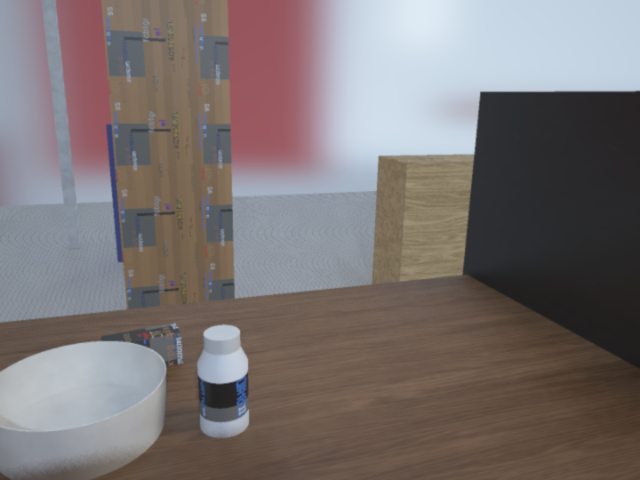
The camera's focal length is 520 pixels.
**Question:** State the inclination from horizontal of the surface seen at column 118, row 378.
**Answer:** 84 deg

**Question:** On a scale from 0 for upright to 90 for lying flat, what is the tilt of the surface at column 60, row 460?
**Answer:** 5 deg

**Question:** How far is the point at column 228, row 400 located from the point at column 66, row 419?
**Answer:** 15 cm

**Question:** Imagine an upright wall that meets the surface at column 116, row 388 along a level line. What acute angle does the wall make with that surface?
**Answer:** 88 deg

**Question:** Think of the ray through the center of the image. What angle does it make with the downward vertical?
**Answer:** 75 deg

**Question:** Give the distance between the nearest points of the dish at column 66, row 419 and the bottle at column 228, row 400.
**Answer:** 3 cm

